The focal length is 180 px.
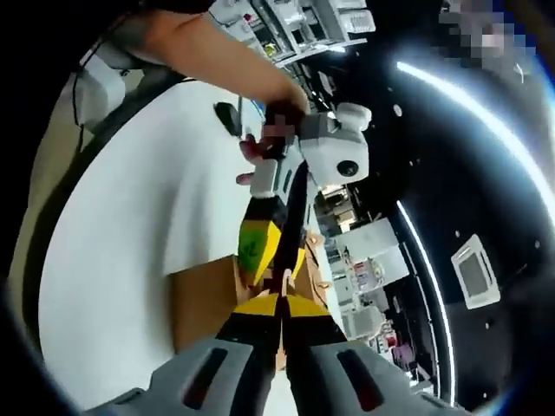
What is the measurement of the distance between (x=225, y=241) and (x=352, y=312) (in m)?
2.733

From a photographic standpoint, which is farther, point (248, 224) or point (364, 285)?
point (364, 285)

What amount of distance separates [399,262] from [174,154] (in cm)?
445.2

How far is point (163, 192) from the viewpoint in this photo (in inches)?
6.76

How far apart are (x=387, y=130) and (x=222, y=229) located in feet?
12.735

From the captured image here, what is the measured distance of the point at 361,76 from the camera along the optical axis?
109.26 inches

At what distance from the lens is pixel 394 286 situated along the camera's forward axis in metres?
4.340

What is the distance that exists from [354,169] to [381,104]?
145.64 inches

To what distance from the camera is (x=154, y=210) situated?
0.154 meters

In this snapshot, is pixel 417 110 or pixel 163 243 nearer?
pixel 163 243

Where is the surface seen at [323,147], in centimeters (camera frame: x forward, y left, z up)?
(16.2, -3.9, 5.8)

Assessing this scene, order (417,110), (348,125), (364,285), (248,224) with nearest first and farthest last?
(248,224), (348,125), (417,110), (364,285)

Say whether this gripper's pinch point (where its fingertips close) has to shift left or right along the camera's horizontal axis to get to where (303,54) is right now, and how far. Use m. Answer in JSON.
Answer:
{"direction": "right", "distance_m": 0.205}

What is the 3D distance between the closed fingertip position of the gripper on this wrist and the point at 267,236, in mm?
42

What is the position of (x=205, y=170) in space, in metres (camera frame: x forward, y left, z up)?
(0.264, 0.120, 0.061)

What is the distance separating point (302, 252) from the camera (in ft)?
0.624

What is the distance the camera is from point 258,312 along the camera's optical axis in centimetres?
8.3

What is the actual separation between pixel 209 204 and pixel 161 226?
9.7 centimetres

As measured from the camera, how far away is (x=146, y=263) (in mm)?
124

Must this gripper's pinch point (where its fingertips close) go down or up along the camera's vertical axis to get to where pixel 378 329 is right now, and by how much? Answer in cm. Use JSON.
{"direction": "down", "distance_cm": 163.9}

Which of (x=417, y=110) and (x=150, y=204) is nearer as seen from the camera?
(x=150, y=204)

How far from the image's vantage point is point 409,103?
193.0cm

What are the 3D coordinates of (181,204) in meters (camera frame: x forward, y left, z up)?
(0.195, 0.119, 0.005)

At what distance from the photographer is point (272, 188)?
0.450 feet

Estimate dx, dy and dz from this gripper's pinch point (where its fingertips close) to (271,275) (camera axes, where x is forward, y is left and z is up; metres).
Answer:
(0.037, 0.021, -0.007)

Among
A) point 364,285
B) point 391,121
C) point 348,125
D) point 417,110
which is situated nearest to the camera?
point 348,125

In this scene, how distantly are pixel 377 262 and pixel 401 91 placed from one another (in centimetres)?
345.1
